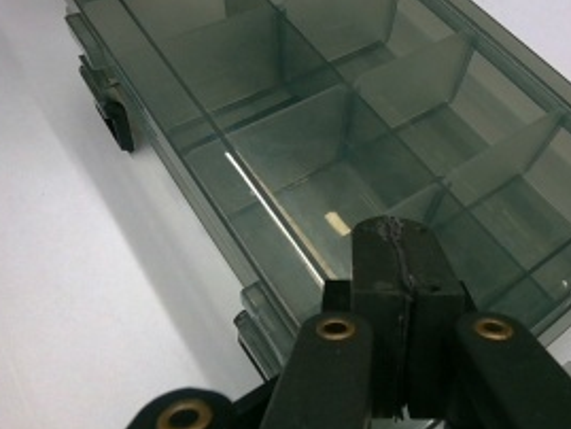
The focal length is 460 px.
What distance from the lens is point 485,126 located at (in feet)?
0.66

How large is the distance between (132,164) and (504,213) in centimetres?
15.2

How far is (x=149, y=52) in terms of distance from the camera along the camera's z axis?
0.17 meters

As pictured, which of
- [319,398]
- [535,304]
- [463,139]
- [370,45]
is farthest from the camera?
[370,45]

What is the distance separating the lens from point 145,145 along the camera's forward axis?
199mm

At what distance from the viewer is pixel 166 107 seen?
15.2 cm

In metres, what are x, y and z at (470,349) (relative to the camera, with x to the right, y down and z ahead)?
(0.027, 0.020, 0.064)

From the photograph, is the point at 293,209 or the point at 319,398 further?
the point at 293,209

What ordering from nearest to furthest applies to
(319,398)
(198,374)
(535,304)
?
1. (319,398)
2. (535,304)
3. (198,374)

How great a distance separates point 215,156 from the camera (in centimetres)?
14.3

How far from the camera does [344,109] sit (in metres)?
0.17

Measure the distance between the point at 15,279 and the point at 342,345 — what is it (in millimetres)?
143

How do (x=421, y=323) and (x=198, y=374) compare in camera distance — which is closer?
(x=421, y=323)

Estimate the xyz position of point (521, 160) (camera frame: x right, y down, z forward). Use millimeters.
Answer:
(94, -22, 173)

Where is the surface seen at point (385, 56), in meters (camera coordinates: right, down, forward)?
(0.050, -0.079, 0.229)

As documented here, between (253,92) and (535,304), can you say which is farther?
(253,92)

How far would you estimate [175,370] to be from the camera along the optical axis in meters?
0.15

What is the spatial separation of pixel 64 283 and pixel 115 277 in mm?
16

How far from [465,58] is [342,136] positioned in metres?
0.07

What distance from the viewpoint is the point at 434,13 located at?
0.20 meters

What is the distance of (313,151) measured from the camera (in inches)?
6.99

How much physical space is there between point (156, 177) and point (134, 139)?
0.02m

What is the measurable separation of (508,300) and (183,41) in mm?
139
